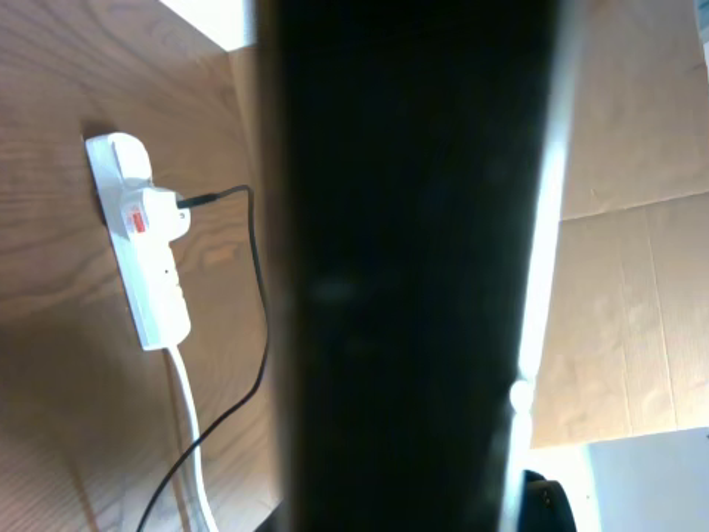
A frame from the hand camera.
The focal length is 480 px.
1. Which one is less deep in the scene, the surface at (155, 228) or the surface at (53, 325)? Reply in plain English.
Comparing how far the surface at (155, 228) and the surface at (53, 325) are from the camera, the nearer is the surface at (53, 325).
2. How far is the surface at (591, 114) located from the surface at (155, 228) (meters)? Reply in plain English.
The surface at (591, 114) and the surface at (155, 228) are 0.677 m apart.
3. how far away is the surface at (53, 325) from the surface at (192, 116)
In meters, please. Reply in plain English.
From the surface at (192, 116) to the surface at (53, 325) it is 0.385 m.
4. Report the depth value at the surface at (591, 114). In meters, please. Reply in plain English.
From the viewpoint of this photo, the surface at (591, 114) is 0.752 m away.
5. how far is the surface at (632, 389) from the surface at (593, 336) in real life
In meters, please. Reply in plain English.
A straight line from the surface at (593, 336) to the surface at (632, 389) would be 0.118 m long.
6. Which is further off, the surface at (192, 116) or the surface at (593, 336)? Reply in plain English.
In terms of distance to the camera, between the surface at (192, 116) and the surface at (593, 336) the larger belongs to the surface at (593, 336).
